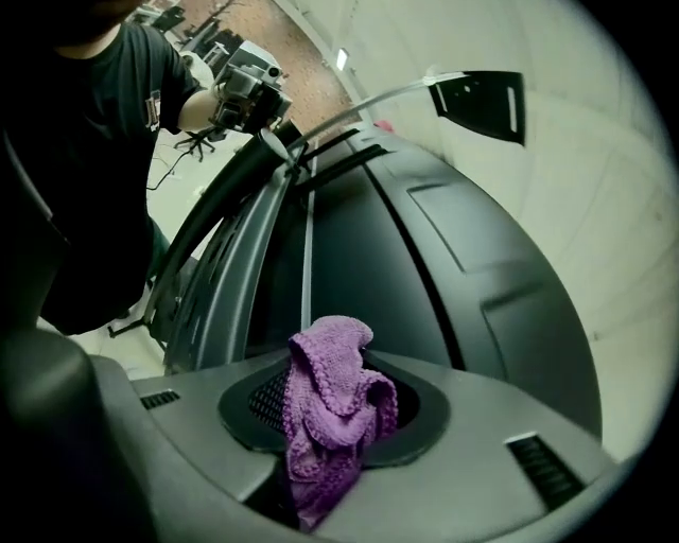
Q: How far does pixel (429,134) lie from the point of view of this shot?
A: 75 in.
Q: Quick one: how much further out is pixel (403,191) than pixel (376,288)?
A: 2 in.
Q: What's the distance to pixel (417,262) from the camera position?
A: 5 in.
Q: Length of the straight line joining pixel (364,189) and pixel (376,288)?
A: 7 in.
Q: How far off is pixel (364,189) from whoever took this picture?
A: 9 in.
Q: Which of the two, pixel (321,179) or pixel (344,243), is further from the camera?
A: Pixel (321,179).
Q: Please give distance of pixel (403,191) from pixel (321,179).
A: 5 in.
